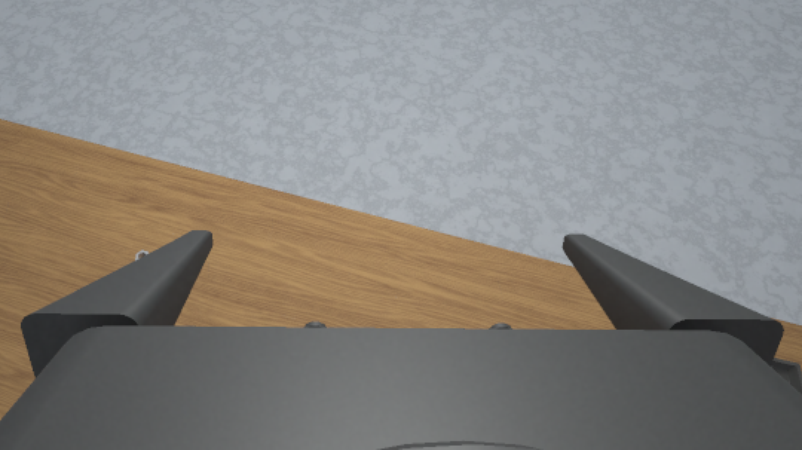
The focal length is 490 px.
Looking down the gripper's axis, the fingertips are behind the point at [230, 235] by 343 mm.
Distance from the claw tips to the point at [216, 323] is estimated at 378 mm.
In the gripper's frame, the point at [223, 248] sits relative to its pointing line, up or down, at 182 mm down.
